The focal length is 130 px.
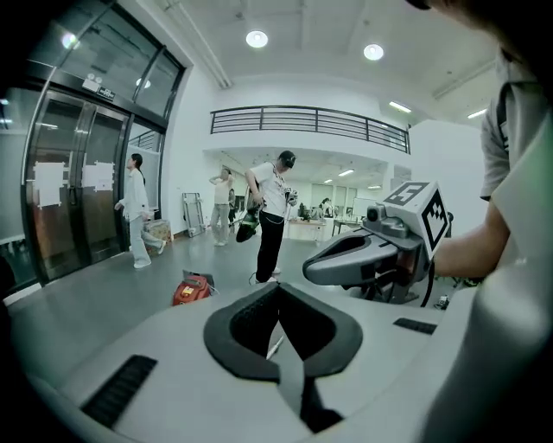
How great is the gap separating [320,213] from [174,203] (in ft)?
12.250

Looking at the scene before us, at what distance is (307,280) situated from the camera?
1.629 m

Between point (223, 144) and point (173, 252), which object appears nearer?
point (173, 252)

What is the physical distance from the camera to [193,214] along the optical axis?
10.294 ft

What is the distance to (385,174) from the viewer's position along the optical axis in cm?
297.8

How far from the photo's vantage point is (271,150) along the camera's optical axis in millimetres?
3331

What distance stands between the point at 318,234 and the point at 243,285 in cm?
266.6

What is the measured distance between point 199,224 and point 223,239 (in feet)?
3.688

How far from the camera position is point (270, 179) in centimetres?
140.5

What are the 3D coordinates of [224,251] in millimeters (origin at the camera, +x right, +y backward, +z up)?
(-1035, -2415, -646)

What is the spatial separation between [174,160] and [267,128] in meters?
2.485

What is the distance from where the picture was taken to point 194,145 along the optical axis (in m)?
2.898

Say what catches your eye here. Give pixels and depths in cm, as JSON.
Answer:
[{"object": "vacuum cleaner", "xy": [192, 291], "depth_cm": 70.1}]

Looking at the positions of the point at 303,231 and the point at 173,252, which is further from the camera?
the point at 303,231

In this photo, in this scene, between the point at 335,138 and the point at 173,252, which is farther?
the point at 335,138

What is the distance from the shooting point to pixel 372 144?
2.772 metres

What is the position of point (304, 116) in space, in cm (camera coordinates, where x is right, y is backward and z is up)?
(75.1, -301.2, 279.7)

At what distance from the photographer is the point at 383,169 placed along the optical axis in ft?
10.847
